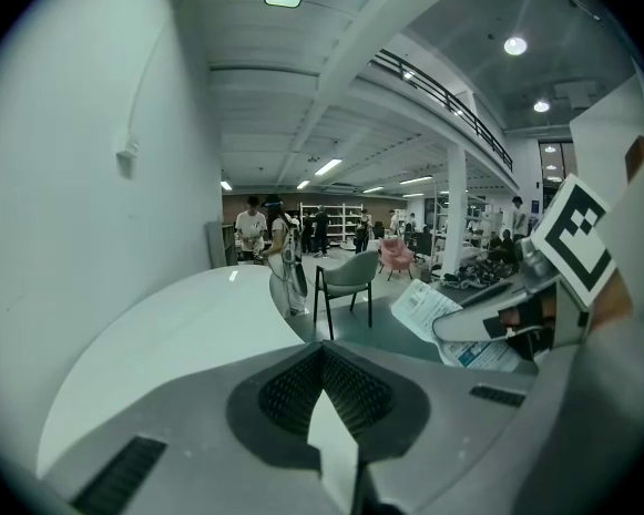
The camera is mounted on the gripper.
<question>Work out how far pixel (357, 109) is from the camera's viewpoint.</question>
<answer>I'd estimate 67.7 inches.</answer>
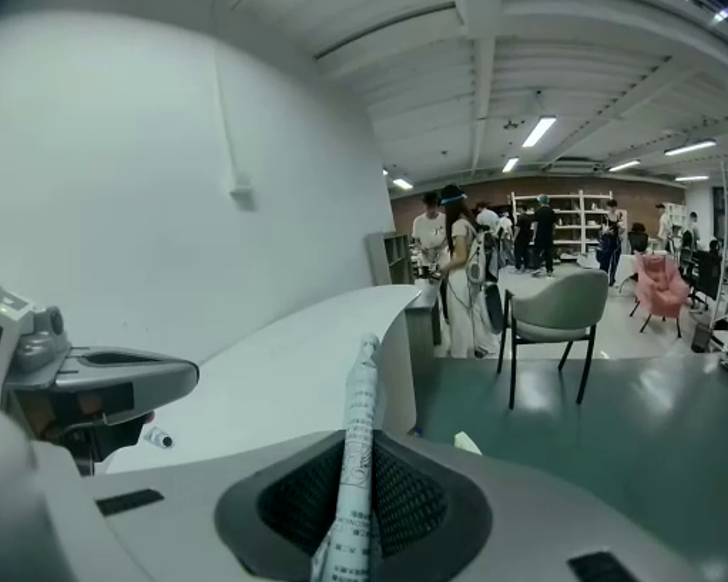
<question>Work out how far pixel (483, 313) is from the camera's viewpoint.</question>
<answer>I'd estimate 66.4 inches.</answer>
